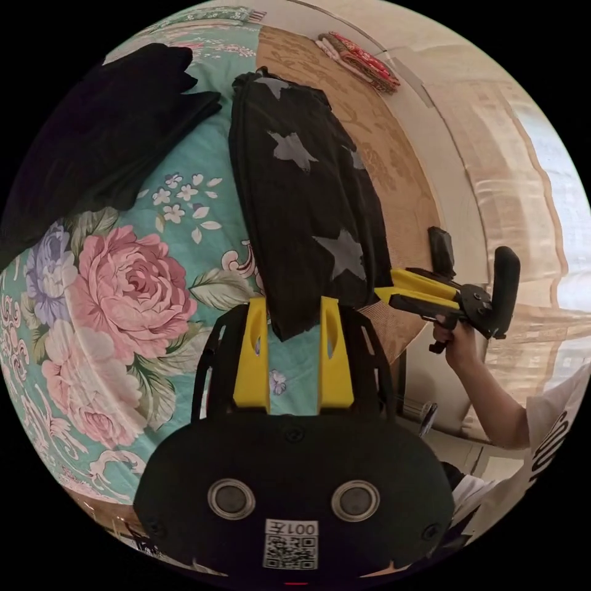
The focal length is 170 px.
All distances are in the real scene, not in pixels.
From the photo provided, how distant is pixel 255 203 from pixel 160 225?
0.092 meters

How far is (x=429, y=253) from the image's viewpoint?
0.466 meters

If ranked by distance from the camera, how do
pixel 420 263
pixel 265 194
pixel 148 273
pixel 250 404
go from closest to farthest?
pixel 250 404
pixel 148 273
pixel 265 194
pixel 420 263

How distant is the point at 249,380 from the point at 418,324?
462 millimetres

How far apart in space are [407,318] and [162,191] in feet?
1.527

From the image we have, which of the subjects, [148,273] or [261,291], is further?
[261,291]

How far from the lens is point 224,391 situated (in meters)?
0.064

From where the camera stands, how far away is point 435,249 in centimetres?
46.8

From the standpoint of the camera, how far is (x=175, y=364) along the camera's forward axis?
0.393ft

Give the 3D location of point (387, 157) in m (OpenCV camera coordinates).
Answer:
(0.253, -0.405, 0.351)

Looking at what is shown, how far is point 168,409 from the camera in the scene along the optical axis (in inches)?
4.38

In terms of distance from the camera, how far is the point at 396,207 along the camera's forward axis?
347 millimetres

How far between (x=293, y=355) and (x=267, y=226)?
0.135 meters

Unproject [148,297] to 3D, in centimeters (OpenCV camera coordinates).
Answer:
(-12.2, -0.3, 11.0)

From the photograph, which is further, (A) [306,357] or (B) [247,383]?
(A) [306,357]

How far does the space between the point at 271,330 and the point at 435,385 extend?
1.610 meters

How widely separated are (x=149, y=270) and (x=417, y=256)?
0.543 metres

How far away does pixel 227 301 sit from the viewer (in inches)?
5.73

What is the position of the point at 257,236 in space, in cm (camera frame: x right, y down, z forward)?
(-3.9, -6.2, 15.8)

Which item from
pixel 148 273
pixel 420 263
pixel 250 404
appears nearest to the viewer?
pixel 250 404

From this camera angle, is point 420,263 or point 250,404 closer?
point 250,404

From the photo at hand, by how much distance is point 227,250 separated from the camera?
146mm

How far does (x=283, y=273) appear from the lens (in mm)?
176
